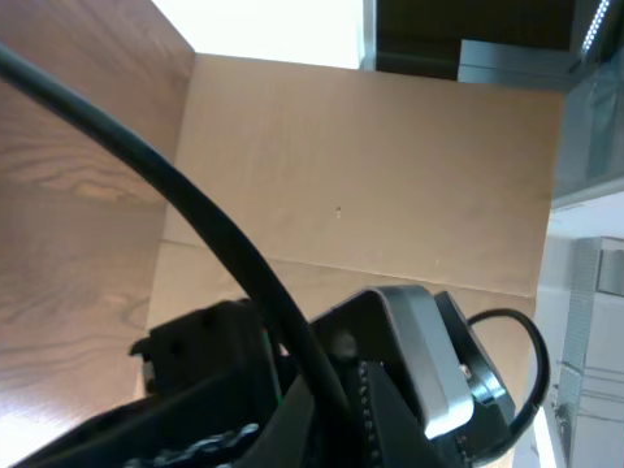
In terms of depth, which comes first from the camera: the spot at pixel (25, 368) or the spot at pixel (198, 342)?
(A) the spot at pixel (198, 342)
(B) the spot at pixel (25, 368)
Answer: (A) the spot at pixel (198, 342)
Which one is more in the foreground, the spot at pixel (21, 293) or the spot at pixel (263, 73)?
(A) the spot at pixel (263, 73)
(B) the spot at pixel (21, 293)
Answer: (B) the spot at pixel (21, 293)
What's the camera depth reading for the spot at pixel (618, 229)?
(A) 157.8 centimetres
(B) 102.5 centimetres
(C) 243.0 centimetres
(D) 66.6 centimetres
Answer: (C) 243.0 centimetres
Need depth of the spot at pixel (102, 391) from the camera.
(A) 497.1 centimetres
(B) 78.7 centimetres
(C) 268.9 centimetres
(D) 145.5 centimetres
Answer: (B) 78.7 centimetres
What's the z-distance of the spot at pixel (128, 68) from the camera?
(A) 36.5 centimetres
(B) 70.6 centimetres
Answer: (B) 70.6 centimetres
